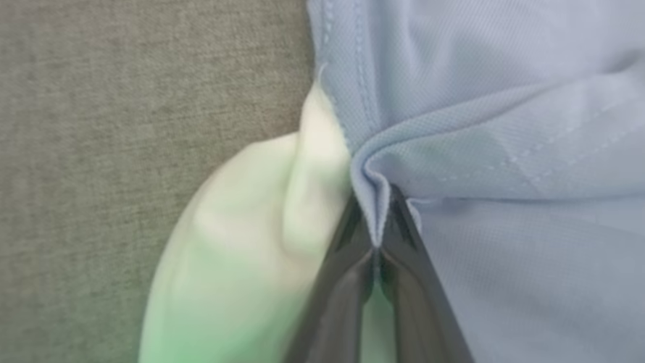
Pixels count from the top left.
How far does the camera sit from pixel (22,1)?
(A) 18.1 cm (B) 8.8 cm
B

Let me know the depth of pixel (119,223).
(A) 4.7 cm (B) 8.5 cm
B

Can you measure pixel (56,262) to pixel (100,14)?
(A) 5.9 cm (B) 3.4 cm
A

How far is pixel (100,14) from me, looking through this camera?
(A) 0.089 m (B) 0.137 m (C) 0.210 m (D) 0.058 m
A

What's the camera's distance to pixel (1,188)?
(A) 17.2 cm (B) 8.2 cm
B

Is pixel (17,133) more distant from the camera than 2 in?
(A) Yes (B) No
A

